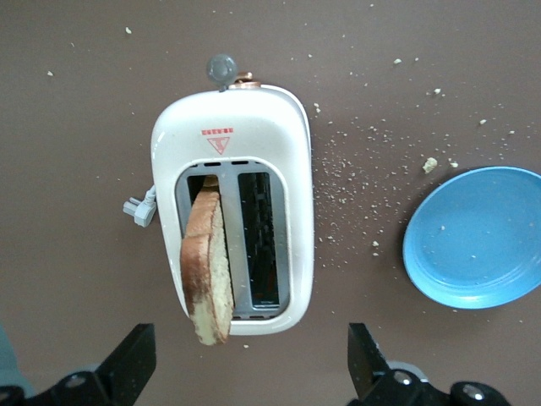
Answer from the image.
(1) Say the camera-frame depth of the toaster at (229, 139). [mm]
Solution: 245 millimeters
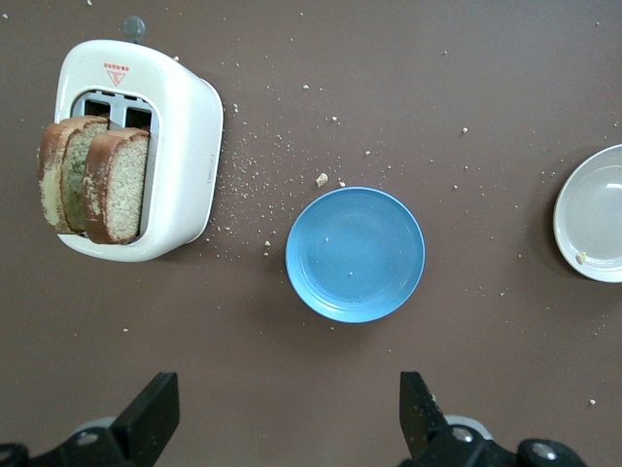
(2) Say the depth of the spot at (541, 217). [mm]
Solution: 547 millimeters
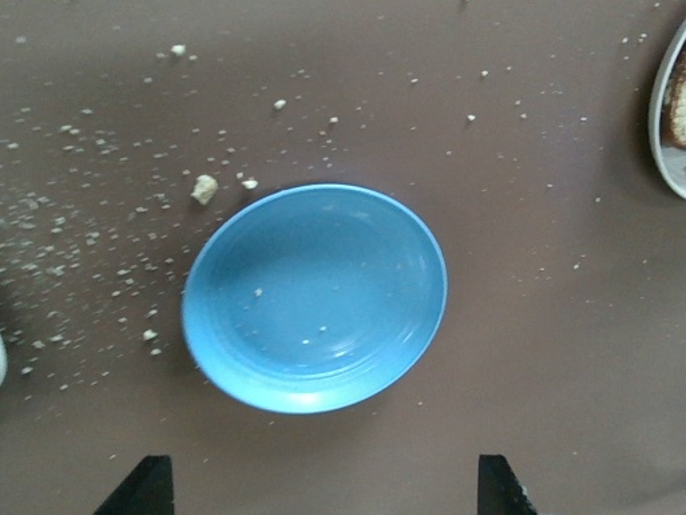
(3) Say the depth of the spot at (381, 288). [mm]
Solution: 409 millimeters
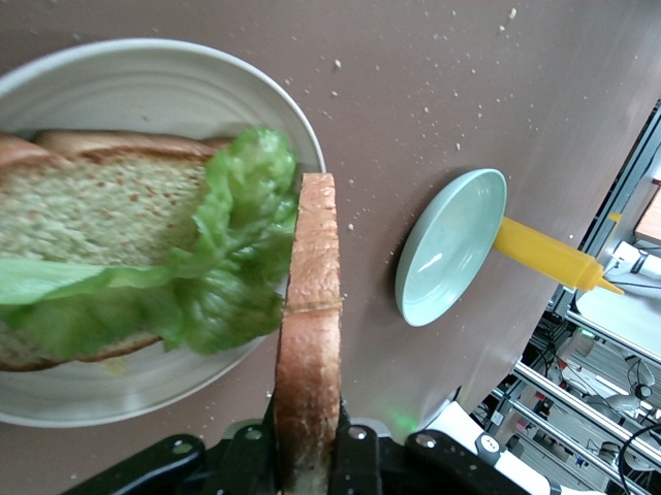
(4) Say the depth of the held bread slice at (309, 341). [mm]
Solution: 119 millimeters
